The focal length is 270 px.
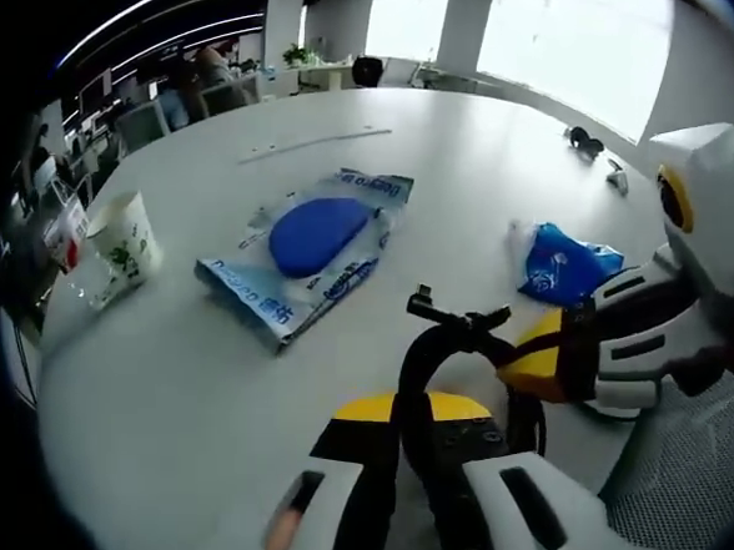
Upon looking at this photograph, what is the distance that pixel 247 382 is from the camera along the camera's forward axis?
15.2 cm

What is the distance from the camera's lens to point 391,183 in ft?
0.922

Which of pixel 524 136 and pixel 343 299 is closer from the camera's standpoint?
pixel 343 299

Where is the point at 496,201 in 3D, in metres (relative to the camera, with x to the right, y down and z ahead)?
(0.167, -0.099, 0.308)

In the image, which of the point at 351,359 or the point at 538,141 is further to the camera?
the point at 538,141

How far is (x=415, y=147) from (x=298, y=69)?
122.85 inches

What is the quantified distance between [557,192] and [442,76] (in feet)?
8.521

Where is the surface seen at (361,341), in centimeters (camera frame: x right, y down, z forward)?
(-0.4, 4.5, 17.5)

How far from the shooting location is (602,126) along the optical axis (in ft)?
3.916

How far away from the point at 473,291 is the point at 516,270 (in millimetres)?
57

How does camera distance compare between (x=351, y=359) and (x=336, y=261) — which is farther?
(x=336, y=261)

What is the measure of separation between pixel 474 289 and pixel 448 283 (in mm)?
23

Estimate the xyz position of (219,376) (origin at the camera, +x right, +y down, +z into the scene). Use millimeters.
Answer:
(-105, 68, 153)

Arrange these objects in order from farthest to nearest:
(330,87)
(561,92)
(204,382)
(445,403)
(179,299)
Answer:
(330,87) > (561,92) > (179,299) > (204,382) > (445,403)

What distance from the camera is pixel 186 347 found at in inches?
6.49

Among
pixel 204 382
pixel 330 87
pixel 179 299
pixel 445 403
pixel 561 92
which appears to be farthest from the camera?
pixel 330 87

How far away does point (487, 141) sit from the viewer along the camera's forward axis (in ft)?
1.607

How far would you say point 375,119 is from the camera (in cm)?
53.5

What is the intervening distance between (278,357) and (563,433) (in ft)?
0.676

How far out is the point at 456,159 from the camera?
392mm

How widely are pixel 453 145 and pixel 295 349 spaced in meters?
0.454

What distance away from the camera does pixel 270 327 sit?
164 millimetres

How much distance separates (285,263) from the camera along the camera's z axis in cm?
20.7
